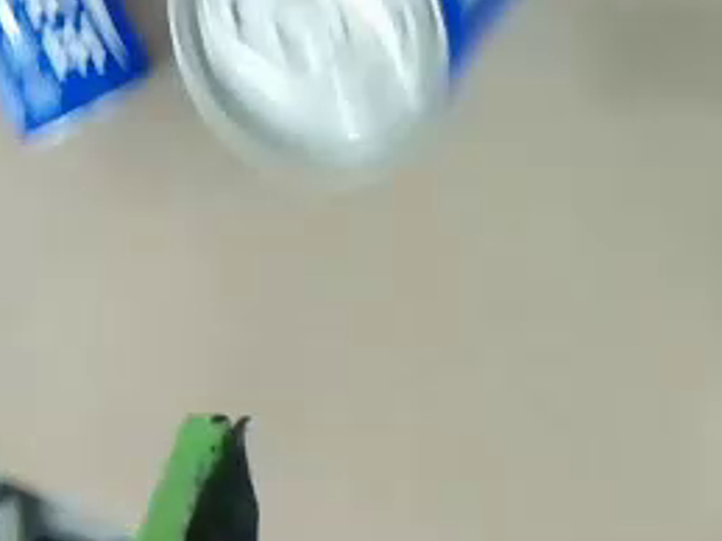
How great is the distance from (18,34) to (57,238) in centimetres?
13.1

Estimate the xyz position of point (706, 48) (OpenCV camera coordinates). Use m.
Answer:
(0.096, -0.062, 0.266)

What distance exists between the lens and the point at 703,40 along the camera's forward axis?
266 millimetres

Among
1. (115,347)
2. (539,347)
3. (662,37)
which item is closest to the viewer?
(662,37)

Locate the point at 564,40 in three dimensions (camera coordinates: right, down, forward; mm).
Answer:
(58, -66, 280)

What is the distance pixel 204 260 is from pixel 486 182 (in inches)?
4.53

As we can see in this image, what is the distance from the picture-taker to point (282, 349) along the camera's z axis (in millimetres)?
379

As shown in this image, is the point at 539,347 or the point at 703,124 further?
the point at 539,347

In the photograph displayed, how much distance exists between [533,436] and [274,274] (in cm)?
10.9

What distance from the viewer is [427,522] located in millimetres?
402

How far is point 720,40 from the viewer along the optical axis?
0.866ft

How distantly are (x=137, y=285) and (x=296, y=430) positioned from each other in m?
0.084

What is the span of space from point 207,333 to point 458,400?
3.94 inches

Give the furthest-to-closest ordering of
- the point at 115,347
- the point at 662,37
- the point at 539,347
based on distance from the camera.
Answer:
1. the point at 115,347
2. the point at 539,347
3. the point at 662,37

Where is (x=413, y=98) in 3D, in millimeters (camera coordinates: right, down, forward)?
(8, -26, 155)

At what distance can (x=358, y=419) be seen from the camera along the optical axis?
385 millimetres

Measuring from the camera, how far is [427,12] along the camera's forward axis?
151 millimetres

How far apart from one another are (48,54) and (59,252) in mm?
133

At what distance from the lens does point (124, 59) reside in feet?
0.970

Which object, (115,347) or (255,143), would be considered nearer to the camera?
(255,143)

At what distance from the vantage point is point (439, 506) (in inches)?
15.56

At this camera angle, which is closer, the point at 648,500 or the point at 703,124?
the point at 703,124

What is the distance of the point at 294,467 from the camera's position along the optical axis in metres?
0.412
